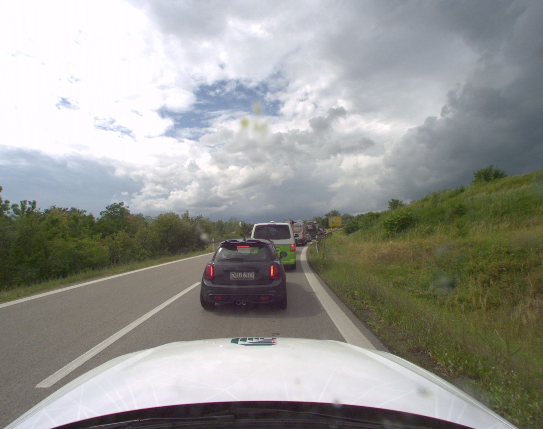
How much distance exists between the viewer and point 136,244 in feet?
79.9

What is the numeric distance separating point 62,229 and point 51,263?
664 cm

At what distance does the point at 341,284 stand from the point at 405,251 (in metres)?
6.26

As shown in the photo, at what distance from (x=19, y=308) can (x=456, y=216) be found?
22.9m

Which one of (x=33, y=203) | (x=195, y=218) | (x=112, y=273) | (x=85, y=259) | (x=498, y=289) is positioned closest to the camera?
(x=498, y=289)

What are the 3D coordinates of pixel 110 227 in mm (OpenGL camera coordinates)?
(-36071, -2845, -59262)

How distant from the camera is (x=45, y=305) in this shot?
18.6ft

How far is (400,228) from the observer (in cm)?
2440

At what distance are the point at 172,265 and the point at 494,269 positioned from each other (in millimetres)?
12065

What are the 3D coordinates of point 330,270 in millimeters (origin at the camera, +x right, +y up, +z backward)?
(2120, -2058, -10430)

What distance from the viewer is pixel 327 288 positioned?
7.59 metres

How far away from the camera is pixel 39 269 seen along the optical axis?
12680mm

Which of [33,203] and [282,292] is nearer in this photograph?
[282,292]

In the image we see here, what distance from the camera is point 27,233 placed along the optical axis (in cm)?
1377

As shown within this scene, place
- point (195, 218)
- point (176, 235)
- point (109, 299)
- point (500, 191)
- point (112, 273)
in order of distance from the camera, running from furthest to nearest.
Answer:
point (195, 218)
point (176, 235)
point (500, 191)
point (112, 273)
point (109, 299)

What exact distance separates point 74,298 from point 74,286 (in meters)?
1.95

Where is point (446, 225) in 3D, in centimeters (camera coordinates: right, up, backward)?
(1124, -80, -1907)

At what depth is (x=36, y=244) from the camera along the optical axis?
14.4 metres

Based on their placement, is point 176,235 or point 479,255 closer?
point 479,255

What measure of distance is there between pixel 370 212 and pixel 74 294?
204 ft

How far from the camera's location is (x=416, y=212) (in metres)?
24.2

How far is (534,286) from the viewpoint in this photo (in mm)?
6386
